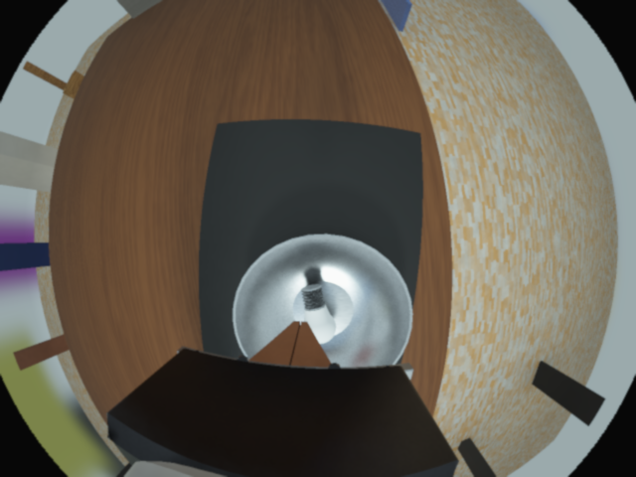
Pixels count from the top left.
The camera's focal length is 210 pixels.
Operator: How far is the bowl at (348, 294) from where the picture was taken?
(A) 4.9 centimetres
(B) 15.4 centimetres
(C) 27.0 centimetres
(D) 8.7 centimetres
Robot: (C) 27.0 centimetres
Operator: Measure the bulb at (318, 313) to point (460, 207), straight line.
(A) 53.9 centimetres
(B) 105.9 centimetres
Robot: (B) 105.9 centimetres
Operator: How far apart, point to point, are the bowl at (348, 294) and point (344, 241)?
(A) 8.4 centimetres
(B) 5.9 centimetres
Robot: (A) 8.4 centimetres
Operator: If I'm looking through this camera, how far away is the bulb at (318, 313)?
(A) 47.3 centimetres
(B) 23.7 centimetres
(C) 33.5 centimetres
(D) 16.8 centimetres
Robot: (B) 23.7 centimetres
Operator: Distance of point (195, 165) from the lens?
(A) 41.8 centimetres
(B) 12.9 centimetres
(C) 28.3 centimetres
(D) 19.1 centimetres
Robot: (C) 28.3 centimetres
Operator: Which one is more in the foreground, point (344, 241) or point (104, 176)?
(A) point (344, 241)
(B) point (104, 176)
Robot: (A) point (344, 241)
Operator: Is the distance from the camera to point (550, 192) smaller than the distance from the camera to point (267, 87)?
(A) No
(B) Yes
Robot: (A) No
